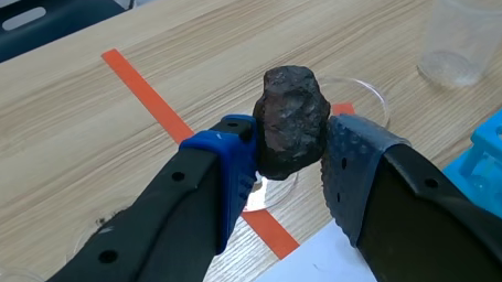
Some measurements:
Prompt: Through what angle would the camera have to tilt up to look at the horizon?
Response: 50 degrees

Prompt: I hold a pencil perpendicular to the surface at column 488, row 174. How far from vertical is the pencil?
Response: 12 degrees

